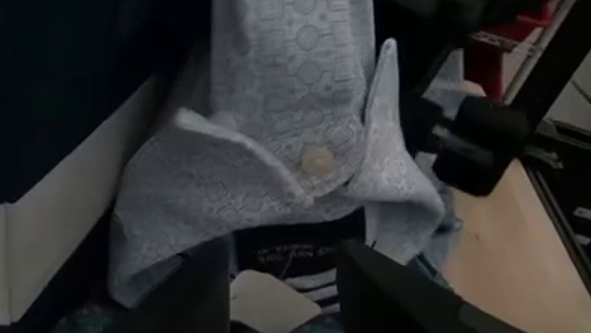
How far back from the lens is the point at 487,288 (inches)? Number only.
16.0
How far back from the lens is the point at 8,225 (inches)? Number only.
5.1
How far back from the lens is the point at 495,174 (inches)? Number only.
12.2
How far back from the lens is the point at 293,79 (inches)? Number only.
6.3
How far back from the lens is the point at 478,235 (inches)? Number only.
18.4
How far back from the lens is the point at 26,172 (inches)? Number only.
4.9
